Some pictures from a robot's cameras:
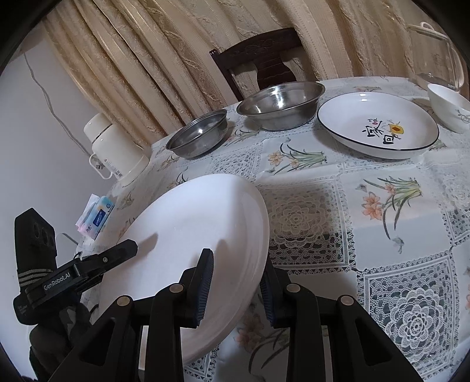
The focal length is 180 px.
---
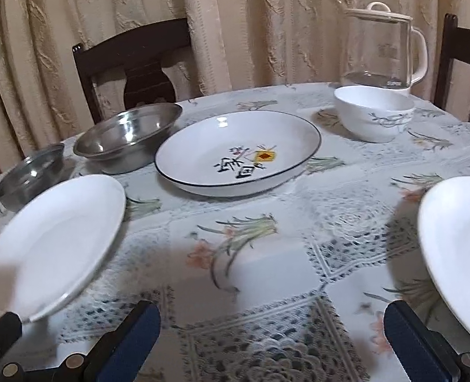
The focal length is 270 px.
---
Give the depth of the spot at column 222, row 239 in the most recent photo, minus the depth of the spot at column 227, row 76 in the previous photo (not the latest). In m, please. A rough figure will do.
-0.40 m
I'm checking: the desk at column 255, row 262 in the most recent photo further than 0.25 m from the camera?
nope
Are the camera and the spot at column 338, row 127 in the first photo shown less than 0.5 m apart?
yep
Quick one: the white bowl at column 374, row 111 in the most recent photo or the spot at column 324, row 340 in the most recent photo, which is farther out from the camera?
the white bowl at column 374, row 111 in the most recent photo
